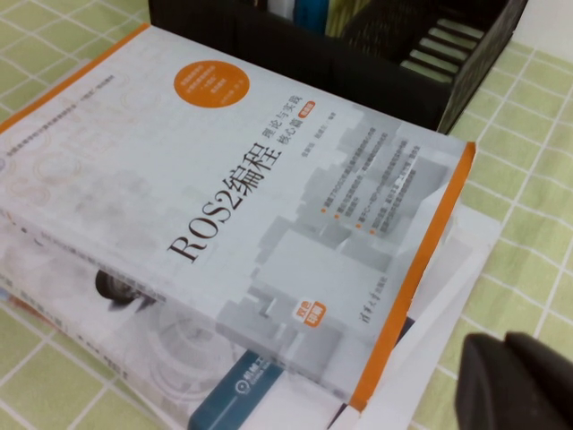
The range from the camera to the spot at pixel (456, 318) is 0.344 m.
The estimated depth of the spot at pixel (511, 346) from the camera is 0.105 m.
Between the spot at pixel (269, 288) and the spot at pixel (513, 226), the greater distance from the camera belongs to the spot at pixel (513, 226).
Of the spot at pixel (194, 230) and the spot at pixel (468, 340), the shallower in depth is the spot at pixel (468, 340).
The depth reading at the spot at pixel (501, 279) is 0.375 m.
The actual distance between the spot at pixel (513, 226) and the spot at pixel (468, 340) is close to 0.326 m.
